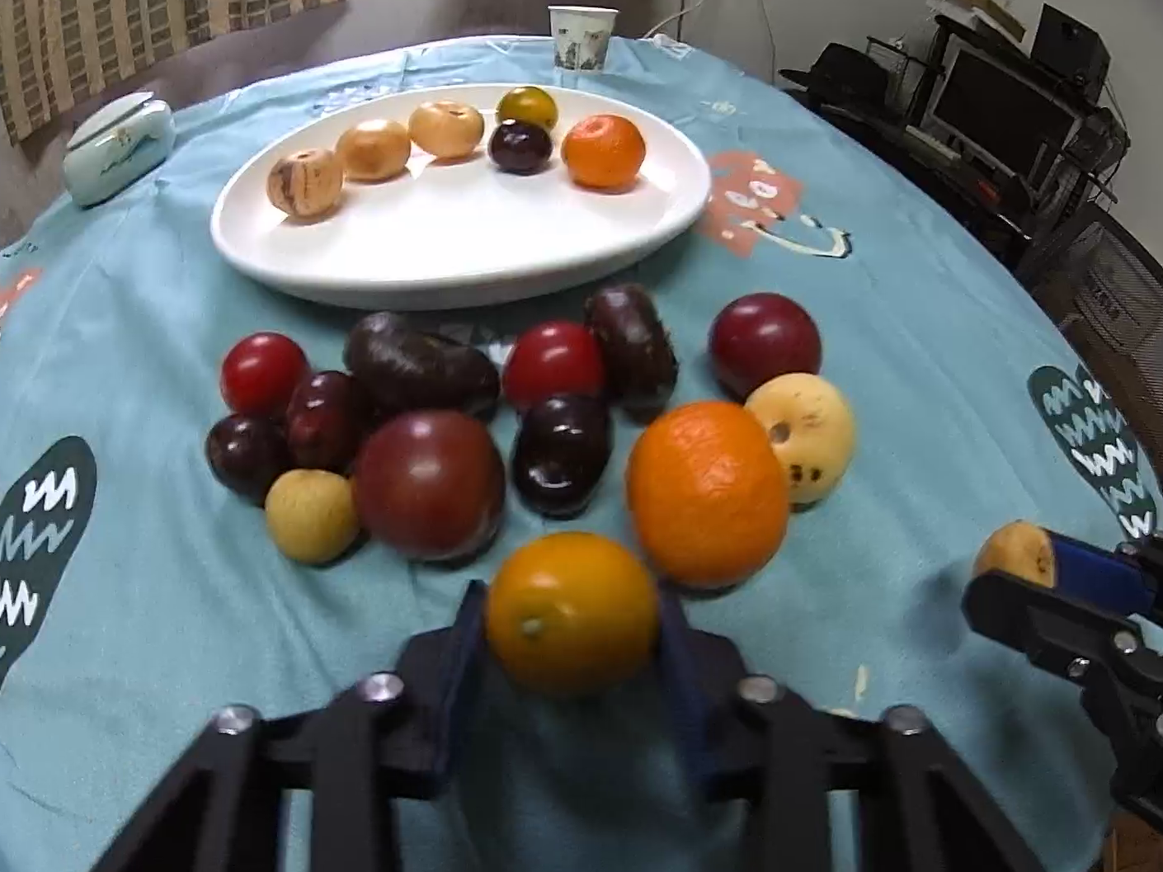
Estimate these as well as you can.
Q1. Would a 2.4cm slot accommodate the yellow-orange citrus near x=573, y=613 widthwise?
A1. No.

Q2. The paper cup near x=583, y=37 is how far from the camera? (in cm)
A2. 38

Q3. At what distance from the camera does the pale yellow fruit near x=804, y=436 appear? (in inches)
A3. 5

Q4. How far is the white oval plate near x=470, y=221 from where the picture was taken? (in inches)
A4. 9

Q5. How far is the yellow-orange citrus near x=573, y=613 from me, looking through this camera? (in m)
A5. 0.09

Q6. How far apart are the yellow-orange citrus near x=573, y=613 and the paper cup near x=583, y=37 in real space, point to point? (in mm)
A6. 545

